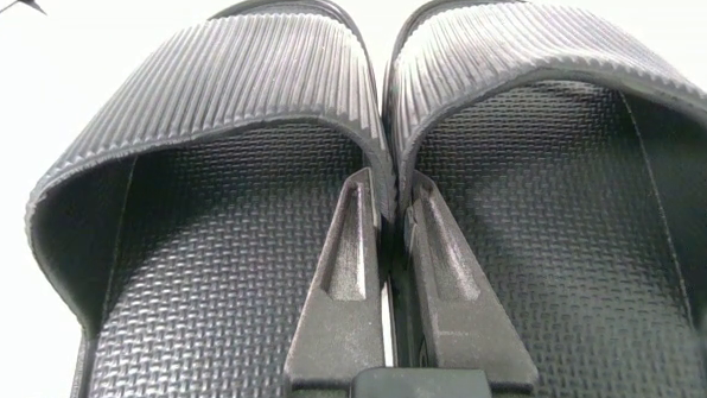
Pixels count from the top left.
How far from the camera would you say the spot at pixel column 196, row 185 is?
14.9 cm
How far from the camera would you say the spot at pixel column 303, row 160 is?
14.8 cm
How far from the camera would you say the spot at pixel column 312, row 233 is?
13.7 cm
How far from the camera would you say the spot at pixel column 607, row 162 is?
14.2 cm
